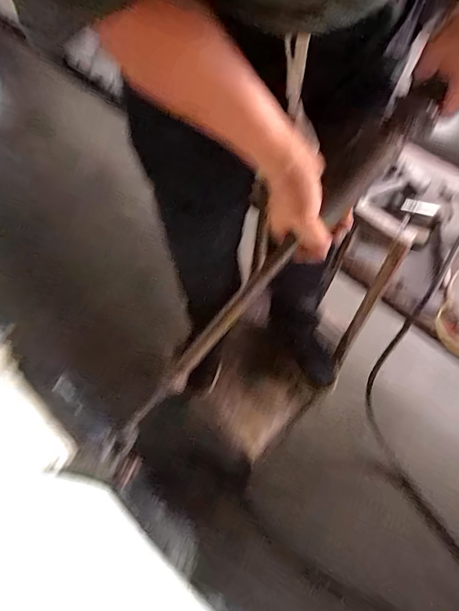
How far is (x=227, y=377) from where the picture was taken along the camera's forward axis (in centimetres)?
103.9

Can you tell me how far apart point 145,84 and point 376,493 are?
147.4 centimetres

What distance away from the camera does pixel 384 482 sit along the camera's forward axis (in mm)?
1365

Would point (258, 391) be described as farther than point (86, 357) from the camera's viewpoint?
No

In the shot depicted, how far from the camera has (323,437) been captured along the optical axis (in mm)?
1425

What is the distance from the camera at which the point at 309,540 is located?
128.0 cm

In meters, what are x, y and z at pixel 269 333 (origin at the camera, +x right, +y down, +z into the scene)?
(0.111, 0.078, 1.049)

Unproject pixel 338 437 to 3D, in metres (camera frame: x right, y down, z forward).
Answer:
(0.415, 0.502, 1.432)

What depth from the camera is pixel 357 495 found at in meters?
1.361

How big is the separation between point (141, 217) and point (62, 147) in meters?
0.465

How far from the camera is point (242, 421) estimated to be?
979 millimetres

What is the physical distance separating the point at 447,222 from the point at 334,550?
1.121 m

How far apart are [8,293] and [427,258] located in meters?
1.203

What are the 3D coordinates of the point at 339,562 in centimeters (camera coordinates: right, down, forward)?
(36.6, 85.8, 125.9)

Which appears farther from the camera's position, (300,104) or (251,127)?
(300,104)

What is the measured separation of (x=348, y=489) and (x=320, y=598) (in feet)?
1.131

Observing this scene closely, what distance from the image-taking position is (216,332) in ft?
1.643

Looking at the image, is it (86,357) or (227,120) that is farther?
(86,357)

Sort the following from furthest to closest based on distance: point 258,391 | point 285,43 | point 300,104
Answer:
1. point 258,391
2. point 300,104
3. point 285,43

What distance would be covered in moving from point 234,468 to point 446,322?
0.825m

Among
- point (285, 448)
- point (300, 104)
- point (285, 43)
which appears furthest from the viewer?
point (285, 448)

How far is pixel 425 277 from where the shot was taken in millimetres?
1038

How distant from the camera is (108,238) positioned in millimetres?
1436
